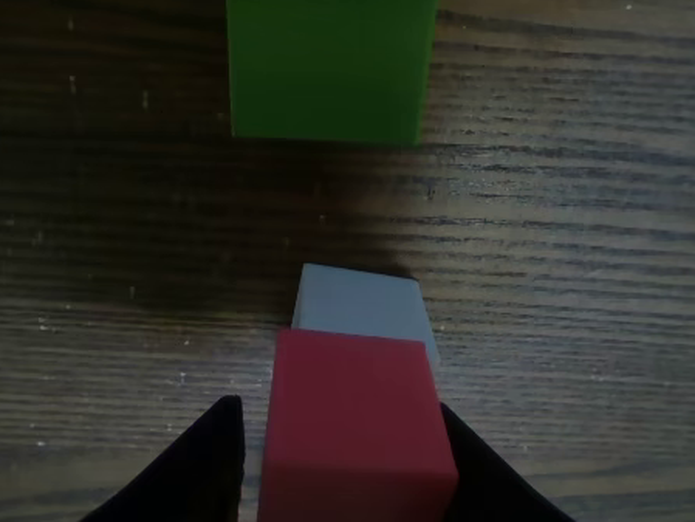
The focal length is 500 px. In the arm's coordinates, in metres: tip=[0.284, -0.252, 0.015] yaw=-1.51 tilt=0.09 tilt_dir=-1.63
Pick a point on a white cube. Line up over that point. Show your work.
White cube: at (366, 305)
Going straight down, the gripper lands at: (323, 343)
Offset right in the image ≈ 0.009 m
Offset up in the image ≈ 0.018 m
Image right, in the arm's axes = (cos(yaw), sin(yaw)) = (cos(-1.51), sin(-1.51)) = (0.061, -0.998)
Image up, in the arm's axes = (-sin(yaw), cos(yaw)) = (0.998, 0.061)
Move = offset right · image right + offset up · image up = 0.009 · (0.061, -0.998) + 0.018 · (0.998, 0.061) = (0.019, -0.008) m
Target = tip + move = (0.284, -0.252) + (0.019, -0.008) = (0.303, -0.260) m
Length of the move = √(0.019² + (-0.008)²) = 0.021 m
Lined up before the move (within 0.02 m)? 0.021 ≥ 0.02, so no
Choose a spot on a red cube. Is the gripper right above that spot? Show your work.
Red cube: at (352, 436)
Going straight down, the gripper lands at: (323, 343)
Offset right in the image ≈ 0.003 m
Offset up in the image ≈ 0.022 m (as if seen from straight overhead; perspective puts the point's pixel below the landing spot)
Image right, in the arm's axes = (cos(yaw), sin(yaw)) = (cos(-1.51), sin(-1.51)) = (0.061, -0.998)
Image up, in the arm's axes = (-sin(yaw), cos(yaw)) = (0.998, 0.061)
Move = offset right · image right + offset up · image up = 0.003 · (0.061, -0.998) + 0.022 · (0.998, 0.061) = (0.022, -0.002) m
Target = tip + move = (0.284, -0.252) + (0.022, -0.002) = (0.306, -0.254) m
Length of the move = √(0.022² + (-0.002)²) = 0.022 m
Lined up (within 0.02 m)? 0.022 ≥ 0.02, so no
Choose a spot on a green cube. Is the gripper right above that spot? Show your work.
Green cube: at (332, 48)
Going straight down, the gripper lands at: (323, 343)
Offset right in the image ≈ 0.002 m
Offset up in the image ≈ 0.069 m
Image right, in the arm's axes = (cos(yaw), sin(yaw)) = (cos(-1.51), sin(-1.51)) = (0.061, -0.998)
Image up, in the arm's axes = (-sin(yaw), cos(yaw)) = (0.998, 0.061)
Move = offset right · image right + offset up · image up = 0.002 · (0.061, -0.998) + 0.069 · (0.998, 0.061) = (0.069, 0.002) m
Target = tip + move = (0.284, -0.252) + (0.069, 0.002) = (0.353, -0.250) m
Length of the move = √(0.069² + 0.002²) = 0.069 m
Lined up (within 0.02 m)? 0.069 ≥ 0.02, so no
